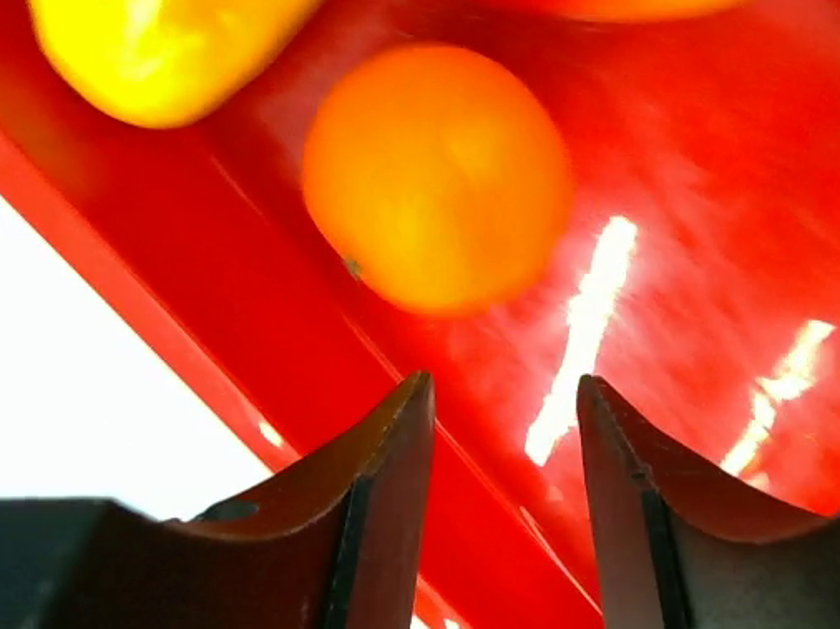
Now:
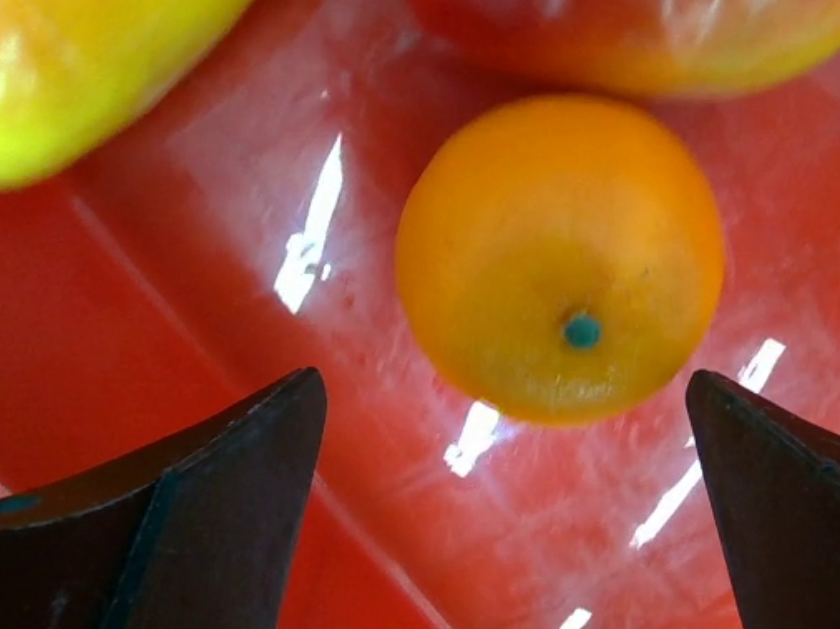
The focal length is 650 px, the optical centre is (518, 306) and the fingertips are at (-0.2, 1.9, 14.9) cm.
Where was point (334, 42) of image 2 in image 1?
[396, 10]
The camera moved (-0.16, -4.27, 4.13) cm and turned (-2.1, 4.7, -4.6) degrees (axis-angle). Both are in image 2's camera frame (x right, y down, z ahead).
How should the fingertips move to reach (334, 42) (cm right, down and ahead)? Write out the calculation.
Same point in image 1: (396, 10)
Lens distortion: small
Corrected for the turn = (396, 10) rotated by (2.1, -4.7, 4.6) degrees = (363, -36)
Disparity in y = -36 - 42 = -78 px
Pixels from centre = -36 - 306 = -342 px
Depth = (focal length · move down - pixels from centre · move ahead) / disparity = (650 · (-4.27) - (-342) · 4.13) / (-78) = (-2775.5 - (-1412.46)) / (-78) = -1363.04 / (-78) = 17.5 cm
Right of the camera = (x - centre x) · depth / focal length = (334 - 518) · 17.5 / 650 = -5.0 cm
Down from the camera = (y - centre y) · depth / focal length = (42 - 306) · 17.5 / 650 = -7.1 cm
From the fingertips = (right, down, depth) - fingertips = (-5.0, -7.1, 17.5) - (-0.2, 1.9, 14.9) = (-4.8, -9.0, 2.6) cm
Is that point where the fingertips would close? no
